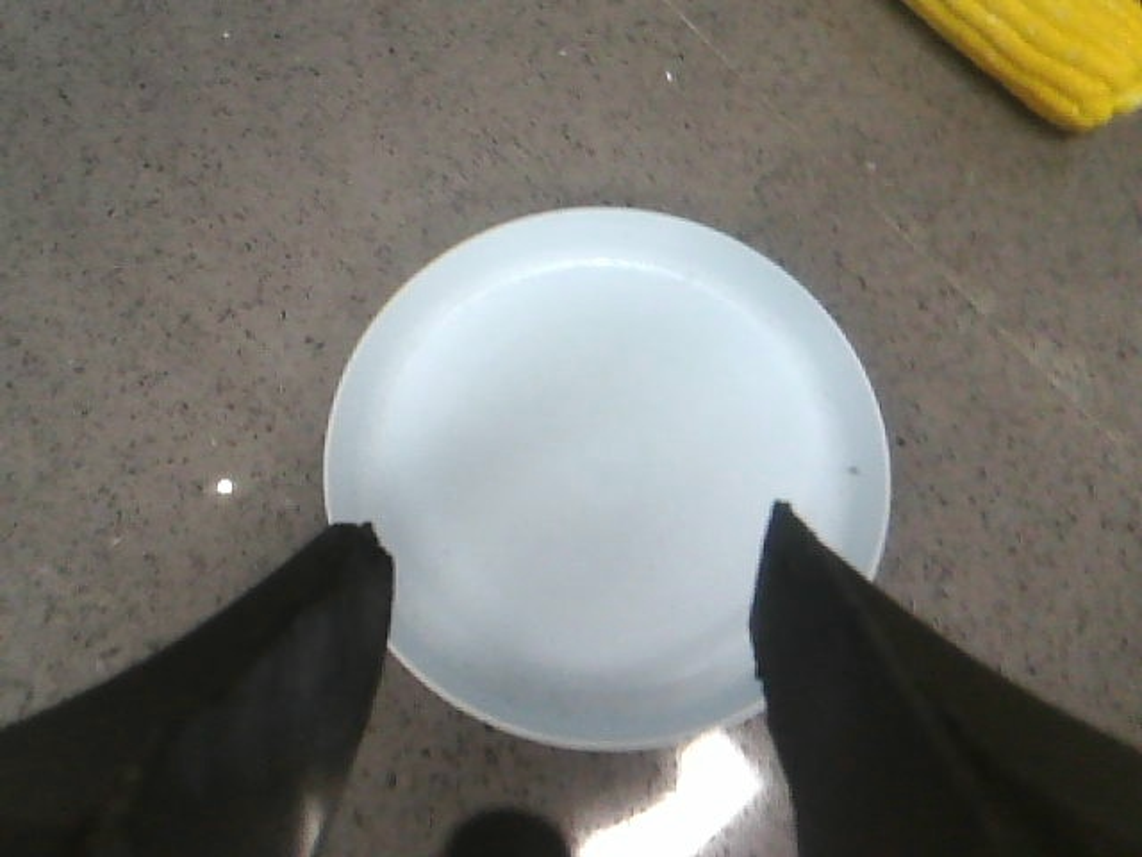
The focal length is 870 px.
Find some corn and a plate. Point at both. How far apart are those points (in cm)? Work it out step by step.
Corn: at (1067, 54), depth ≈ 33.0 cm
Plate: at (577, 415), depth ≈ 30.2 cm
Offset in the image plane ≈ 22.8 cm
Depth offset = 33.0 − 30.2 = 2.8 cm
Distance = √(offset in the image plane² + depth offset²) = √(22.8² + 2.8²) = 23.0 cm
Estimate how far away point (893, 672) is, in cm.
8.2
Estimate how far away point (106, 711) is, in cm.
7.2
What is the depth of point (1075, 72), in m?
0.332
